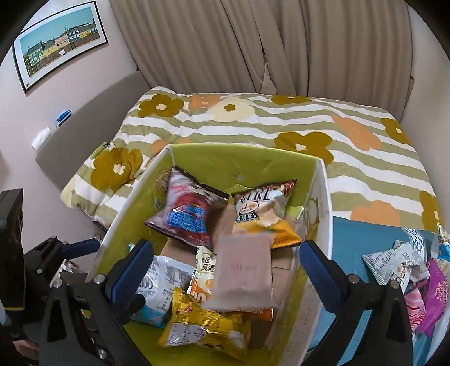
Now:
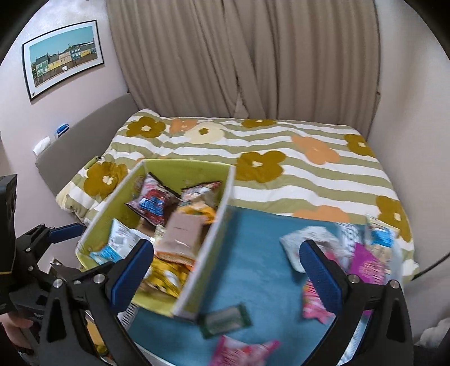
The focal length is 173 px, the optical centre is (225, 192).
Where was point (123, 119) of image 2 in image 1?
[134, 99]
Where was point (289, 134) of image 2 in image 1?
[328, 113]
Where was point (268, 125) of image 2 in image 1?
[302, 102]
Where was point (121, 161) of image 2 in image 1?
[134, 146]
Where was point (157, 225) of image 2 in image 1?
[200, 247]
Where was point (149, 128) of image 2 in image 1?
[164, 106]
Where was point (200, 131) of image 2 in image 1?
[226, 108]
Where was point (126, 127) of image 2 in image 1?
[137, 107]
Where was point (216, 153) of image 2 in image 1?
[249, 132]
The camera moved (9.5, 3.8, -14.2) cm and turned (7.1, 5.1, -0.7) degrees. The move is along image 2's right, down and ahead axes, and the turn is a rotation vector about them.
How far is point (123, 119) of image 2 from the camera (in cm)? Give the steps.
Match in image 1: (134, 99)
Lens distortion: too large to triangulate
Depth ≈ 122.7 cm
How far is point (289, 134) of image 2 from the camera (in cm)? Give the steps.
Match in image 1: (328, 113)
Lens distortion: too large to triangulate
Depth ≈ 95.3 cm
